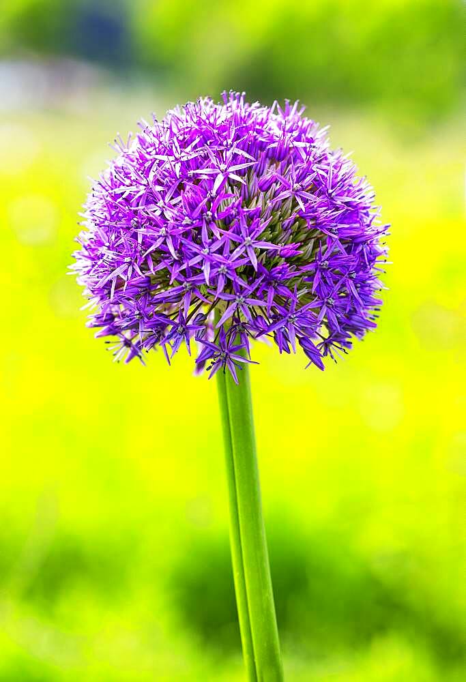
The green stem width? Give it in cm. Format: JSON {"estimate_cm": 1.0}
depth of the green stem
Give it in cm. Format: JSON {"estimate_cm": 30.1}
